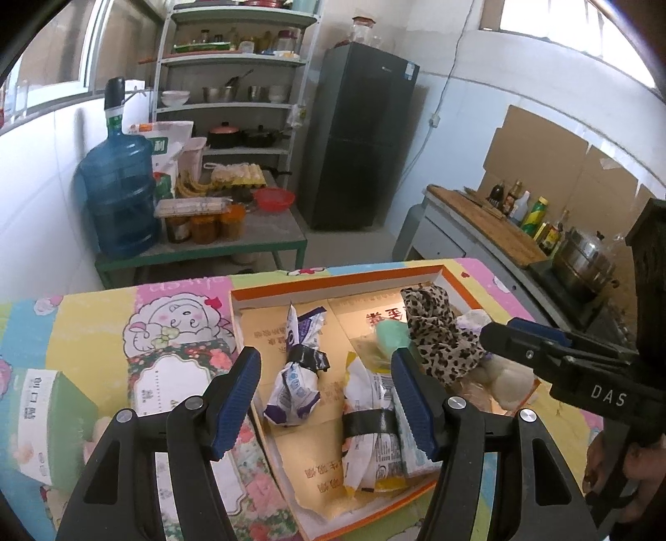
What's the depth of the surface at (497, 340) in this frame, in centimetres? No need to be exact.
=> 13 centimetres
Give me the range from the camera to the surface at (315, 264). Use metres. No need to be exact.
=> 1.71 metres
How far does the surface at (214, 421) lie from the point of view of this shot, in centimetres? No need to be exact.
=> 7 centimetres
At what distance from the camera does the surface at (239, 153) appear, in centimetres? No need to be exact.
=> 156 centimetres
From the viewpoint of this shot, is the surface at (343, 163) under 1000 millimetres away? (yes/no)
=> no
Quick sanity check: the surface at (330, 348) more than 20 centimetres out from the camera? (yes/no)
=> yes
